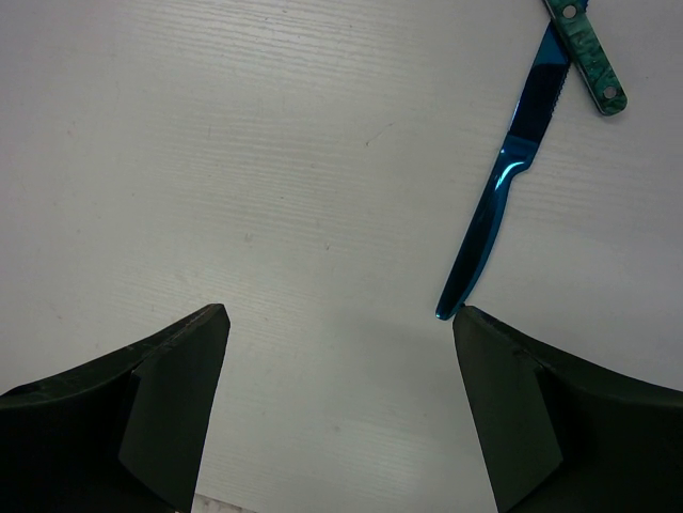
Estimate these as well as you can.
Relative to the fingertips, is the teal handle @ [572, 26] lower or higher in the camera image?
Higher.
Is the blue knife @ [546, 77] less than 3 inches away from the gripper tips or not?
No.
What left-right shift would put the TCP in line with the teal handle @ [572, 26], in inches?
Right: 4.7 inches.
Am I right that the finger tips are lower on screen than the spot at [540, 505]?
No.
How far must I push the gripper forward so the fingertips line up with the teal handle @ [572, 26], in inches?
5.7 inches.
